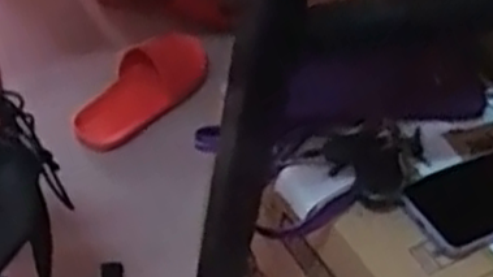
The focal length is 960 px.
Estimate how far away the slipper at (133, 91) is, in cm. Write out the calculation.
Edges: (74, 133), (201, 43)
Physical size parallel to the image plane ≈ 20.3 cm
Apparent size = √((201 − 74)² + (133 − 43)²) = 156 px
Distance = focal length × physical size / apparent size = 960 × 20.3 / 156 = 124.9 cm
